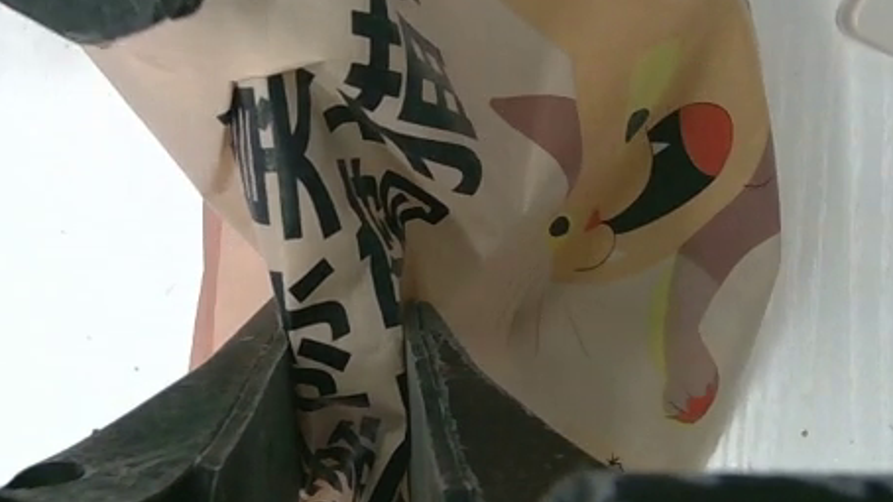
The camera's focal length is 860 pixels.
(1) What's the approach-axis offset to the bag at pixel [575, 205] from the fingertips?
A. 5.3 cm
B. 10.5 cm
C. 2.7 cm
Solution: C.
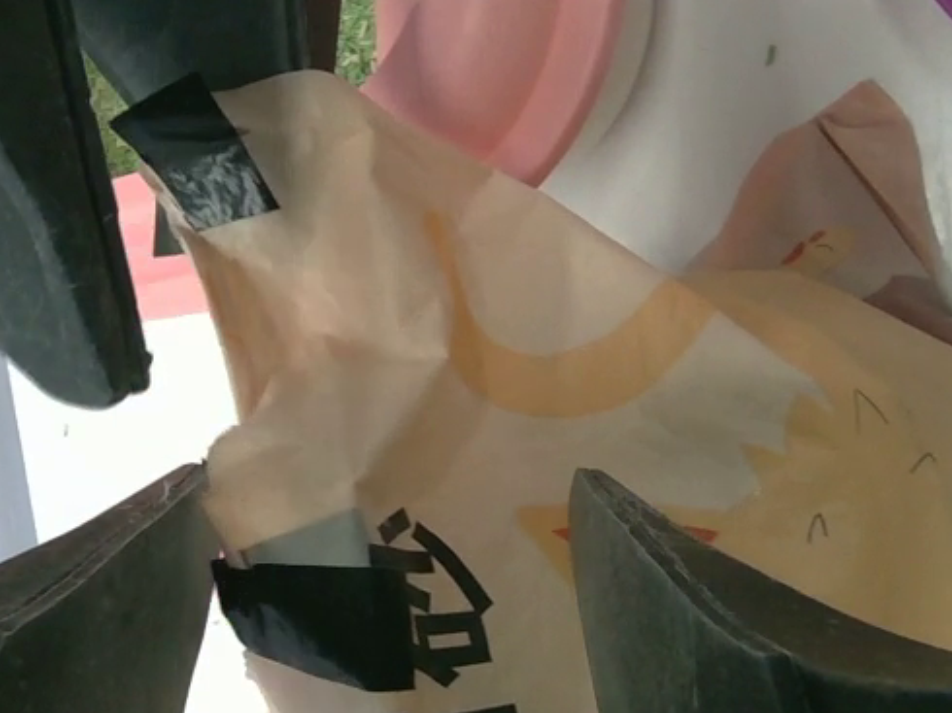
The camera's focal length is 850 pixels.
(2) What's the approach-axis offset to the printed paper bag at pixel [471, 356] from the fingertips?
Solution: 1.7 cm
